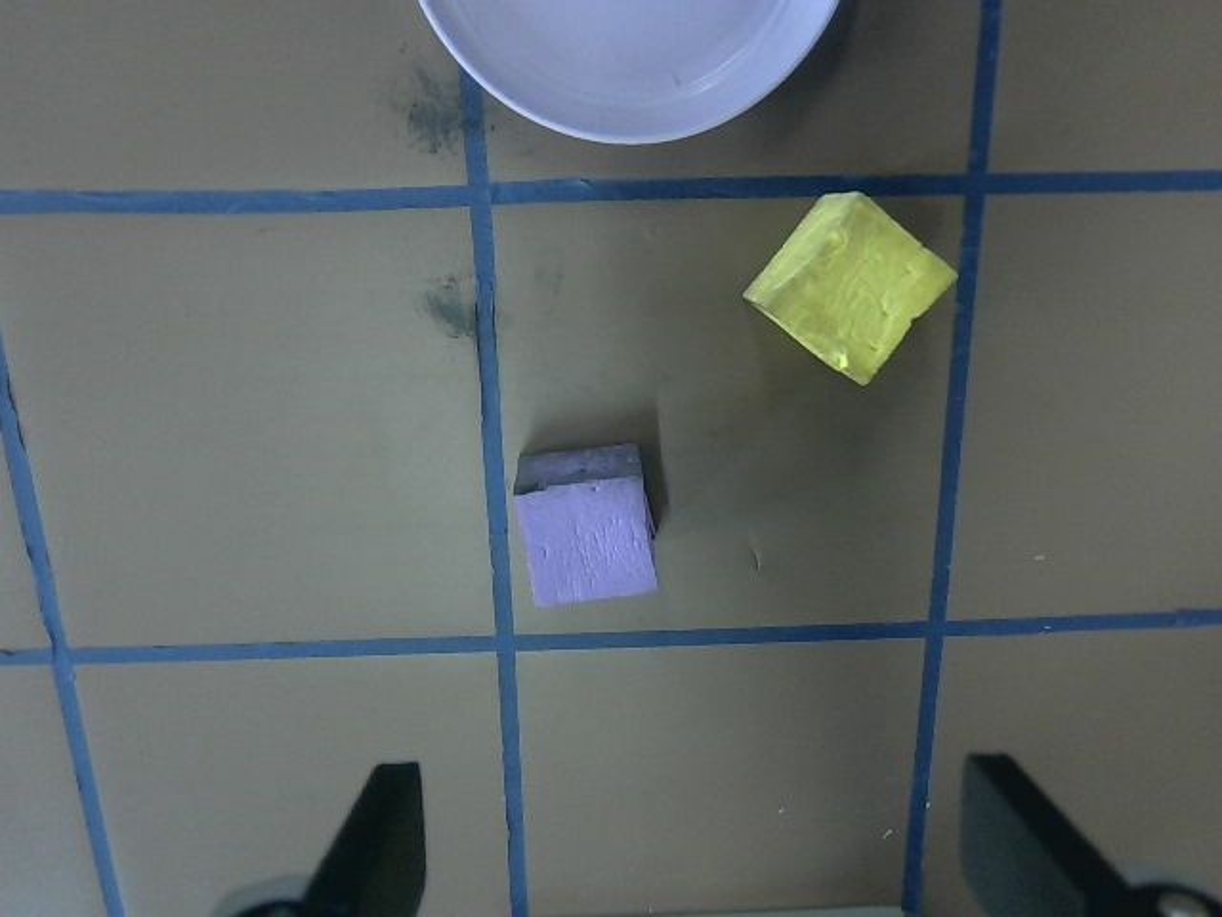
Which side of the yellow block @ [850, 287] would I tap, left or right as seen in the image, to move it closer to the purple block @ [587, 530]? right
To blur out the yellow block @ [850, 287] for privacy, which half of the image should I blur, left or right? right
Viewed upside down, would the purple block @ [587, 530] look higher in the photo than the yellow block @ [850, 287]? yes
